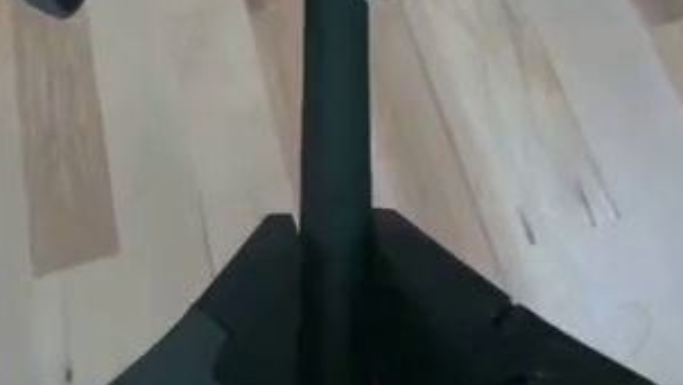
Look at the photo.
Along the camera's viewing axis, pixel (148, 245) is 34.5 centimeters out.
Pixel (374, 7) lies at roughly 36.5 centimeters from the camera.
Pixel (566, 279) and pixel (313, 379) differ in depth, and the closer of them is pixel (313, 379).
The estimated depth of pixel (102, 223) from the camera is 35.1 centimeters.
The depth of pixel (376, 211) is 10.7 centimeters.
